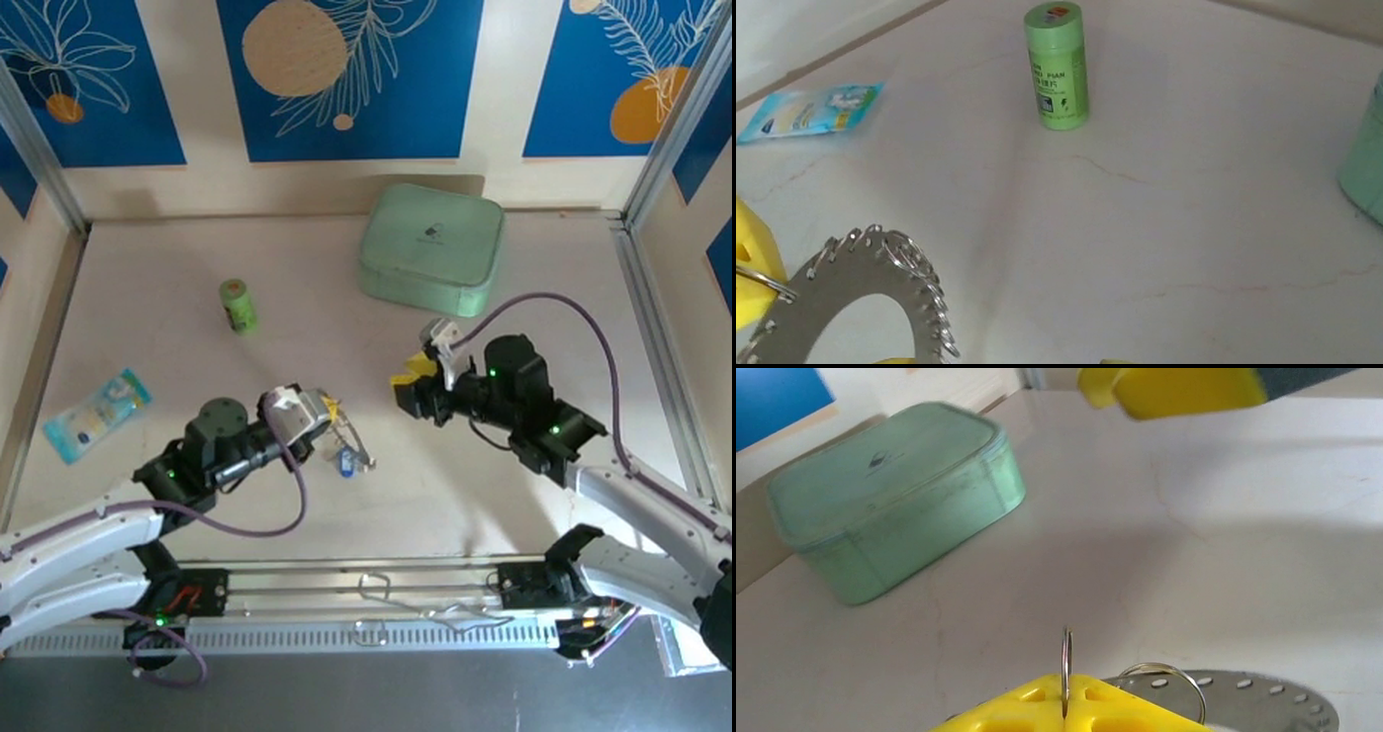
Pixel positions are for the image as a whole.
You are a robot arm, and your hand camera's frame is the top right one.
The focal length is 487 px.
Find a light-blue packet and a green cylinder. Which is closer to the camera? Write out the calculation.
Light-blue packet: at (807, 112), depth ≈ 55.6 cm
Green cylinder: at (1055, 64), depth ≈ 41.7 cm
Depths: 41.7 < 55.6
Closer to the camera: green cylinder
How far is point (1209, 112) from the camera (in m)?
0.448
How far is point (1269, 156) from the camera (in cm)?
39.8
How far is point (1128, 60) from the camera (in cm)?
53.1
